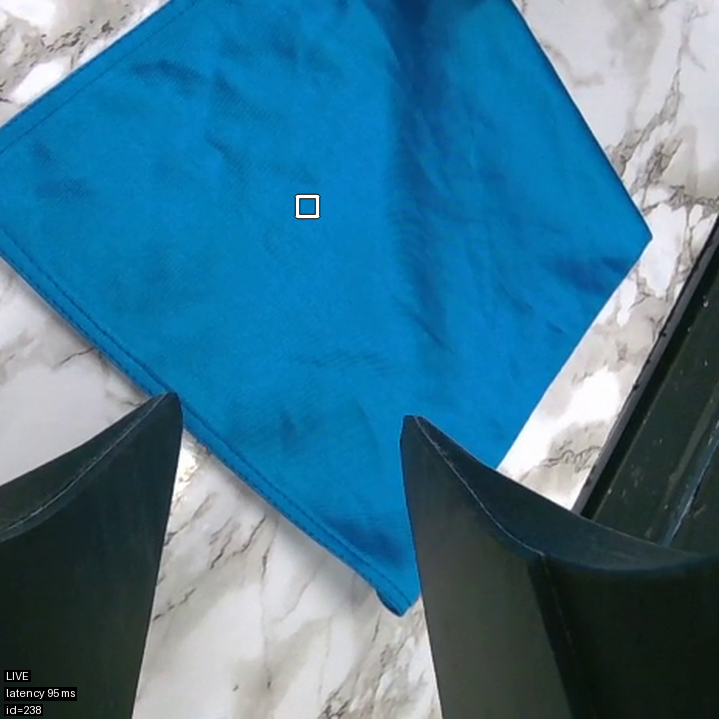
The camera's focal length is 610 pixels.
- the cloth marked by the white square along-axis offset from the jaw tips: 0.13 m
